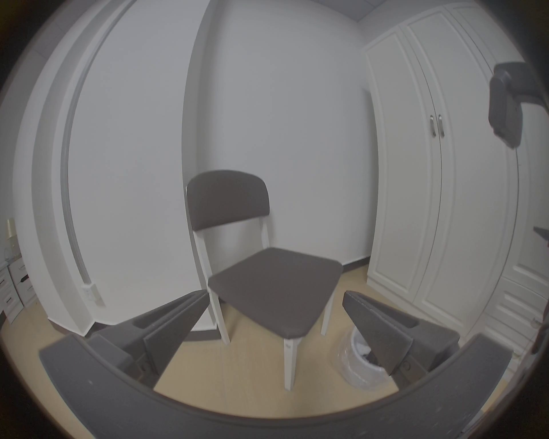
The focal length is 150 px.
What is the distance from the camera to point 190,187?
16.72 inches

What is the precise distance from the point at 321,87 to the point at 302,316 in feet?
4.18

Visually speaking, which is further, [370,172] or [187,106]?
[370,172]

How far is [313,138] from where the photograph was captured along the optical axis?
2.754 feet

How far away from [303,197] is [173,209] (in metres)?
0.71

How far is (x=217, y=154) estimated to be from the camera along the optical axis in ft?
2.33

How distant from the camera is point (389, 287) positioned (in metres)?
0.76

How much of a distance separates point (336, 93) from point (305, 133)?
47.7 centimetres

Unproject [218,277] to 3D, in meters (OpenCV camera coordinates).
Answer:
(-0.189, 0.198, 0.470)

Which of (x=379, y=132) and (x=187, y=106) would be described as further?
(x=379, y=132)

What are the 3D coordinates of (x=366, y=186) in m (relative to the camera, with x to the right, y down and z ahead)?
(0.743, -0.272, 1.042)

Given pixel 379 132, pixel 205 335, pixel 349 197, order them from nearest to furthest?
pixel 205 335 < pixel 379 132 < pixel 349 197

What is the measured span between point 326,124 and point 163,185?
986 millimetres

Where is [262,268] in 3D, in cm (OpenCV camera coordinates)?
(-4.0, 18.0, 53.0)

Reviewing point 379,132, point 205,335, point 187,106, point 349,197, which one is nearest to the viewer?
point 187,106

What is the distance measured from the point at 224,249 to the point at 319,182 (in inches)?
28.53

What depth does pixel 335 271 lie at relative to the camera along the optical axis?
18.97 inches

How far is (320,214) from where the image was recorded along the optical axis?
3.161 ft

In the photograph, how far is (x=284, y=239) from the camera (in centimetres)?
92.3

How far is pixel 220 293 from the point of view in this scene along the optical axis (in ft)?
1.34

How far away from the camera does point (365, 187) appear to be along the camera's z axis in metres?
1.04

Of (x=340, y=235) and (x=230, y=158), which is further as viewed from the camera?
(x=340, y=235)

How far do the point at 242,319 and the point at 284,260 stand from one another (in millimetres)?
512
